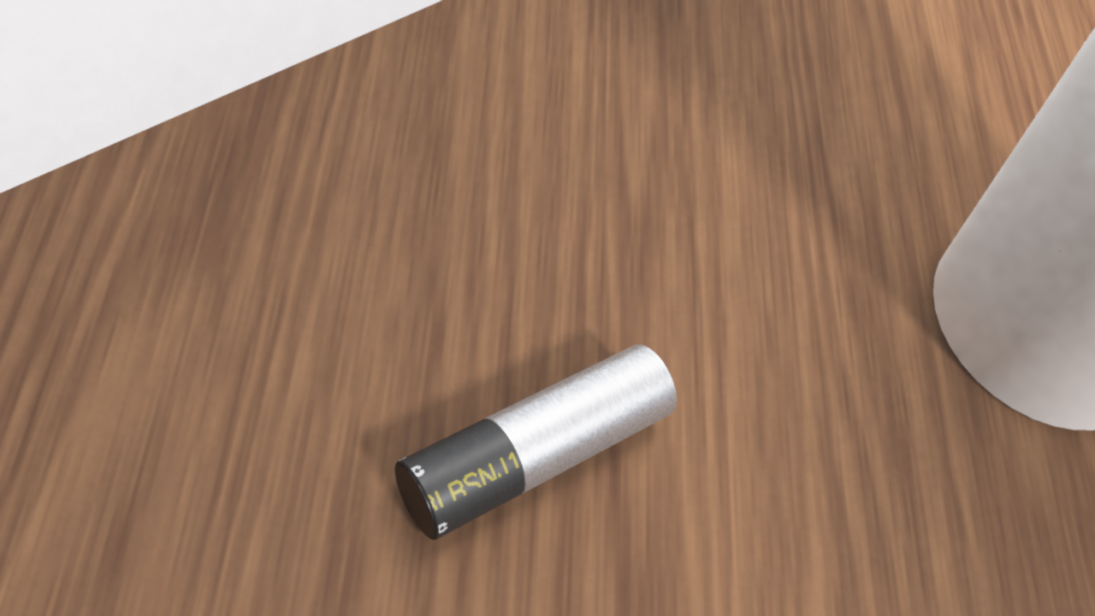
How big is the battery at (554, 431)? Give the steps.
Real size ≈ 5.1 cm
Endpoints: (405, 506), (669, 374)
Size in the image = √((669 − 405)² + (506 − 374)²) = 295 px
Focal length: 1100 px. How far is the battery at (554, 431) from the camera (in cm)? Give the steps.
Distance = focal length × real size ÷ size in the image = 1100 × 5.1 ÷ 295 = 19.0 cm
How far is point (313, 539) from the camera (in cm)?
18.1
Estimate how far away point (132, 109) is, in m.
0.211
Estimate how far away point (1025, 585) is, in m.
0.203
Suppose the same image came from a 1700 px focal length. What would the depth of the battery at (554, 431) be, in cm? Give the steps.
Distance = focal length × real size ÷ size in the image = 1700 × 5.1 ÷ 295 = 29.4 cm
